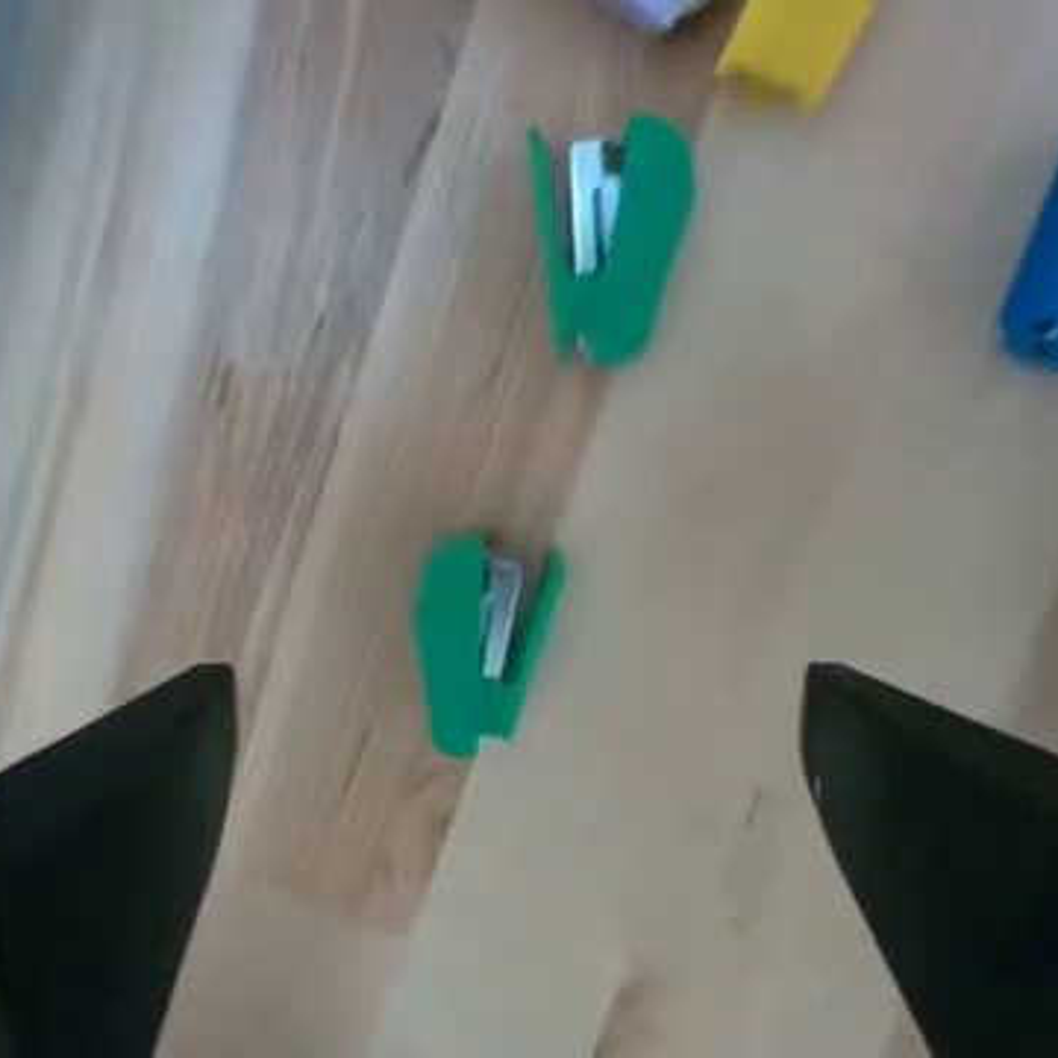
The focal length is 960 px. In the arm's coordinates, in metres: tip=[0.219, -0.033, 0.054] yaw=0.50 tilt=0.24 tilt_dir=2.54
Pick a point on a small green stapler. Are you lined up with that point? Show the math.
Small green stapler: pixel (492, 639)
Going straight down, the gripper lands at: (533, 598)
Gap right in the image ≈ -0.007 m
Gap up in the image ≈ -0.006 m
Image right, in the arm's axes = (cos(yaw), sin(yaw)) = (cos(0.50), sin(0.50)) = (0.878, 0.479)
Image up, in the arm's axes = (-sin(yaw), cos(yaw)) = (-0.479, 0.878)
Move = gap right × image right + gap up × image up = -0.007 × (0.878, 0.479) + (-0.006) × (-0.479, 0.878) = (-0.003, -0.009) m
New position = tip + move = (0.219, -0.033) + (-0.003, -0.009) = (0.216, -0.042) m
Distance to move = √((-0.003)² + (-0.009)²) = 0.009 m
Lined up (within 0.02 m)? 0.009 < 0.02, so yes
